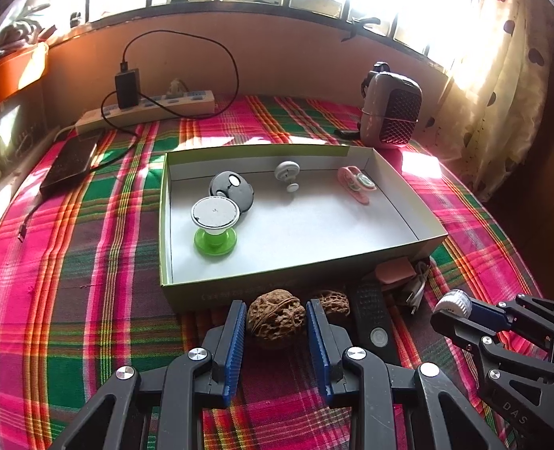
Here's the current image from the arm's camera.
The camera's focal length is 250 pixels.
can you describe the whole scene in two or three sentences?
a table with a colourful plaid cloth has an open white-lined box on it, holding a few small objects. a black gripper reaches in from the bottom with a brown round object between its fingers, and another black robotic arm is at the right. behind them are a power strip with a black cable, a dark grey device, a curtain and some windows.
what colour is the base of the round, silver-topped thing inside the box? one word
green
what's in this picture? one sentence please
a black robot gripper is holding a brown, textured round object in front of an open box with a few small items in it, on a plaid-covered table.
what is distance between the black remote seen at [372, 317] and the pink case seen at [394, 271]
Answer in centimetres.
4.7
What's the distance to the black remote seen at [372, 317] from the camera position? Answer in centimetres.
13.9
